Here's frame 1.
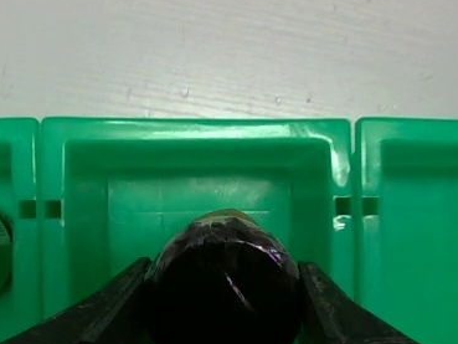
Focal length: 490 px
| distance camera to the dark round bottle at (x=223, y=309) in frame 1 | 11.5 cm |
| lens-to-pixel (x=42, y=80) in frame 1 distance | 26.7 cm |
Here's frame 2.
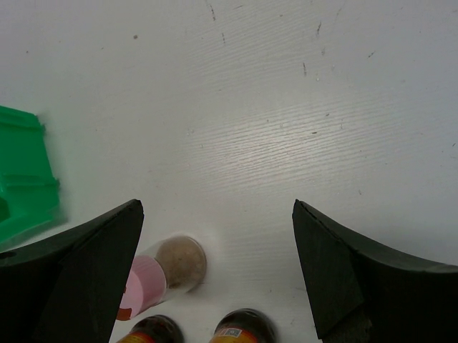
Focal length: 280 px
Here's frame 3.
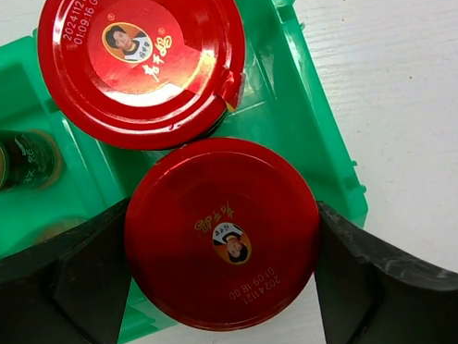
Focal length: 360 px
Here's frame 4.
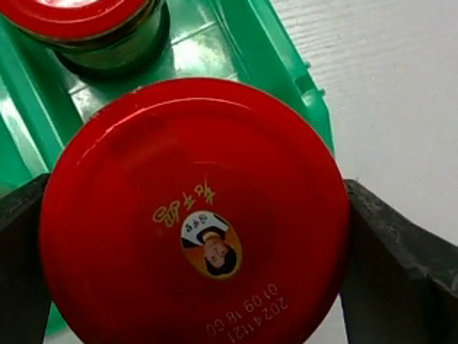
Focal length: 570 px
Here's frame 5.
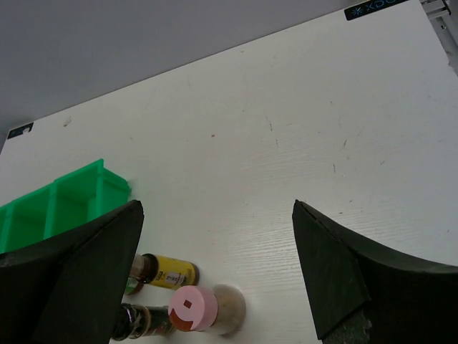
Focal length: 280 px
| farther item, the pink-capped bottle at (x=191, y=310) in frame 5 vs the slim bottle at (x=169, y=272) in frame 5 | the slim bottle |
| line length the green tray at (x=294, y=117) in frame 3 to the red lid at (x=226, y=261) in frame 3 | 11.8 cm |
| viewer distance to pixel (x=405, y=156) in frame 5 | 38.1 cm |
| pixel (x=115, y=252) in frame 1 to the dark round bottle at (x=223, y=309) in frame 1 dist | 15.4 cm |
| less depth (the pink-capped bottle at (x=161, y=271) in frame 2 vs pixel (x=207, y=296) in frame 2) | the pink-capped bottle at (x=161, y=271) in frame 2 |
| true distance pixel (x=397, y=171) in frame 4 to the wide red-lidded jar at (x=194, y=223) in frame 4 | 24.4 cm |
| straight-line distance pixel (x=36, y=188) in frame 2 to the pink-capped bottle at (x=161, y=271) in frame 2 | 24.2 cm |
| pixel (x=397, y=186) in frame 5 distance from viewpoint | 37.0 cm |
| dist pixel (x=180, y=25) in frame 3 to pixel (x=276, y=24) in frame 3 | 8.1 cm |
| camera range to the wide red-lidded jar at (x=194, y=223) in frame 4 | 11.9 cm |
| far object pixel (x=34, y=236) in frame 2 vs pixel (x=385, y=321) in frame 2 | pixel (x=34, y=236) in frame 2 |
